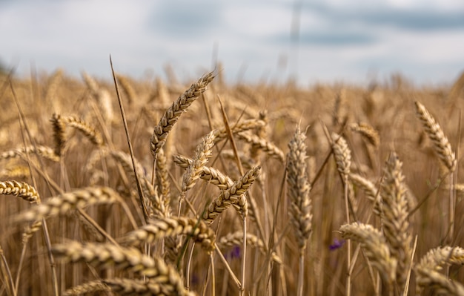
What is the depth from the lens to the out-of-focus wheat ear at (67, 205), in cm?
48.0
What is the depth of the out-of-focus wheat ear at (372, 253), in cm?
51.4
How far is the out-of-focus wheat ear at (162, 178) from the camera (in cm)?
66.5
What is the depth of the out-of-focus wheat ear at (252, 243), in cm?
76.5
